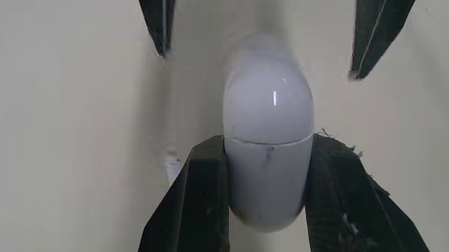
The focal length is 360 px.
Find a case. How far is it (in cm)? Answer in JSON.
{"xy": [267, 133], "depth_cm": 7.3}
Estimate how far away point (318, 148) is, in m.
0.08
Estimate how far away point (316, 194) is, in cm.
7.5
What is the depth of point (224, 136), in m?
0.08
